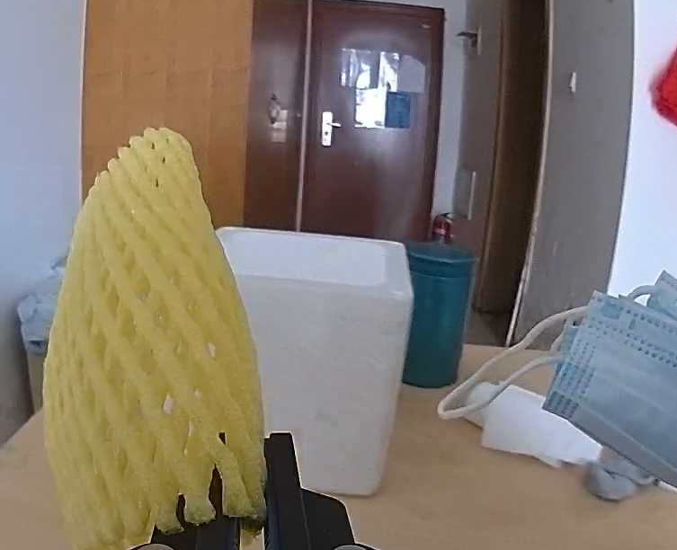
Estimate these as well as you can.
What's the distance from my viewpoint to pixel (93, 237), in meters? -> 0.13
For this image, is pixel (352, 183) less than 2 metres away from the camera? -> No
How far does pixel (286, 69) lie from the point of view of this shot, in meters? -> 2.73
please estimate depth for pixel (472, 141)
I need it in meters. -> 3.74
